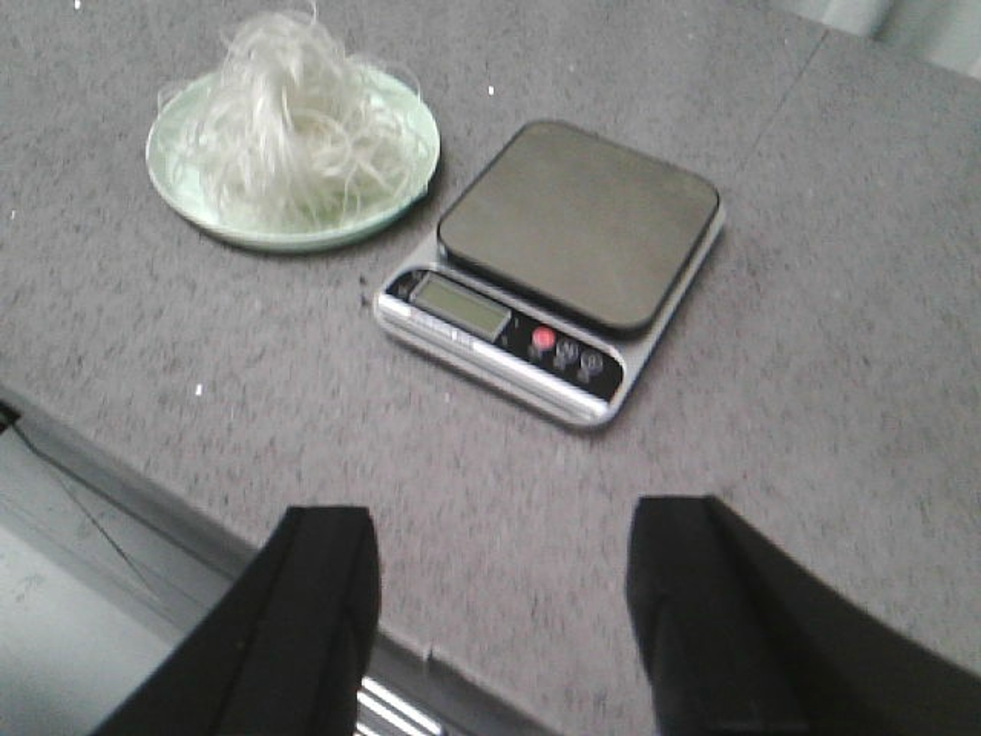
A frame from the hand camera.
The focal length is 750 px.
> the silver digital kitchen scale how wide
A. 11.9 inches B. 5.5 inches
B
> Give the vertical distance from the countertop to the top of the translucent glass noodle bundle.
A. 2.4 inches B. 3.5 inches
B
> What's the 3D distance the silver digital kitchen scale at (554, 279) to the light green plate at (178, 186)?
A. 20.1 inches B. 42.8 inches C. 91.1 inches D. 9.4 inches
D
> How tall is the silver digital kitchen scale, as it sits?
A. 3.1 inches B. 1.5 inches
B
